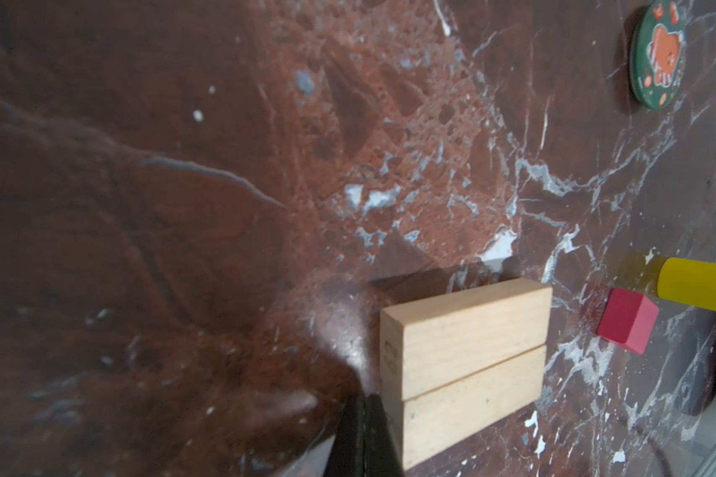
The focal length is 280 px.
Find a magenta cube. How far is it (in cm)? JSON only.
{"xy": [631, 311], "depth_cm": 16.5}
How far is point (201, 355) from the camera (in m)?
0.073
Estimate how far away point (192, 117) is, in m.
0.064
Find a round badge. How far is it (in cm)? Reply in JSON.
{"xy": [659, 39], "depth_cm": 13.9}
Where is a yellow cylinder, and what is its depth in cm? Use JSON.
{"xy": [698, 284], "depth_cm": 19.1}
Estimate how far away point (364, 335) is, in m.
0.095
